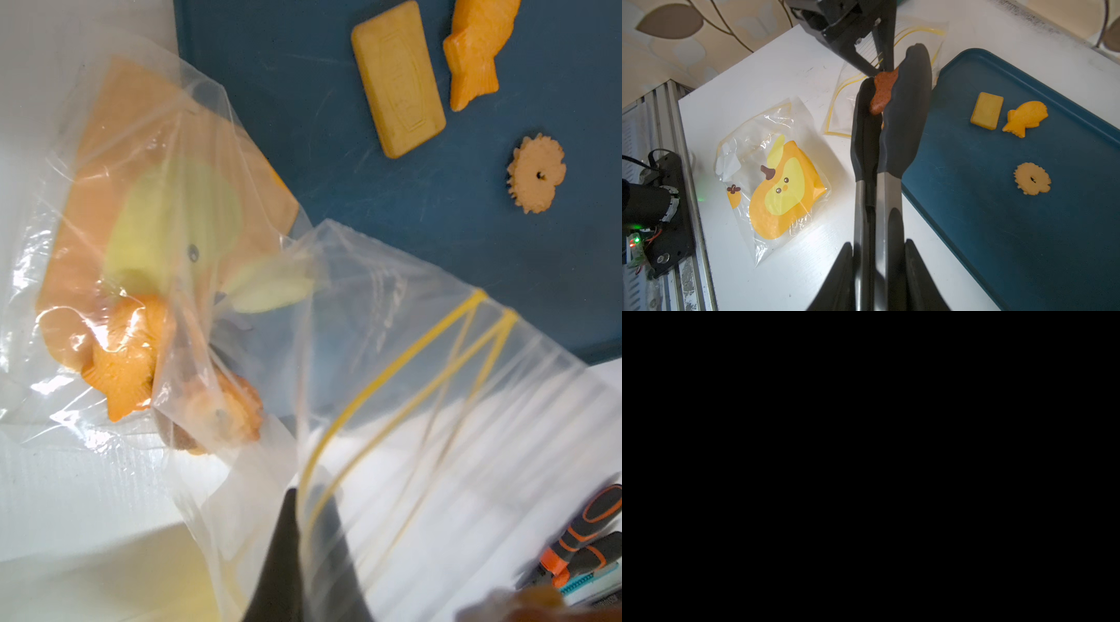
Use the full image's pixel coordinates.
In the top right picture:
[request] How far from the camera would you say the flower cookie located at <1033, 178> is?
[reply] 23.5 cm
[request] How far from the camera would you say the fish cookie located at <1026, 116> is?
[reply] 25.0 cm
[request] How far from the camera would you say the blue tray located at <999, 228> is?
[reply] 22.4 cm
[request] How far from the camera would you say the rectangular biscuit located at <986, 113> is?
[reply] 26.6 cm
